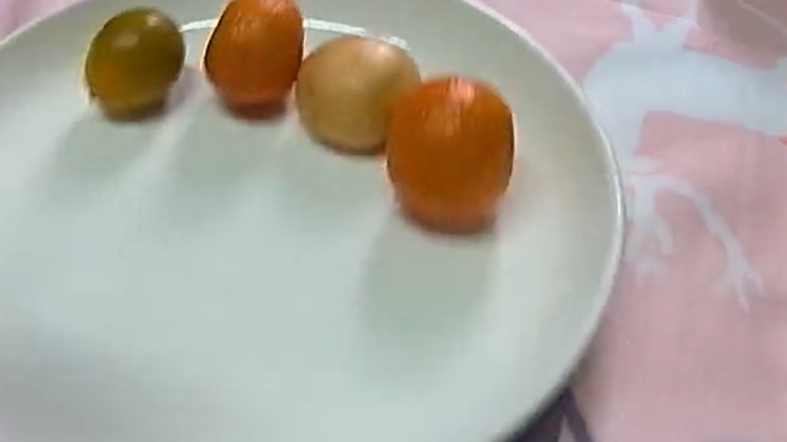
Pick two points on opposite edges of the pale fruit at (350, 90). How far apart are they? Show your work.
Physical size ≈ 4.3 cm
Edges: (324, 144), (377, 38)
Size in the image = √((377 − 324)² + (144 − 38)²) = 119 px
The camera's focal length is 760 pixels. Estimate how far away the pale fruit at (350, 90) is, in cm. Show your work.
Distance from the camera = focal length × physical size ÷ size in the image = 760 × 4.3 ÷ 119 = 27.5 cm
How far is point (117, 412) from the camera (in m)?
0.209
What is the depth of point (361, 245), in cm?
24.9
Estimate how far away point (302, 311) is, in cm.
23.3
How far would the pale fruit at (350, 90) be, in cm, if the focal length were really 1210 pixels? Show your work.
Distance from the camera = focal length × physical size ÷ size in the image = 1210 × 4.3 ÷ 119 = 43.7 cm
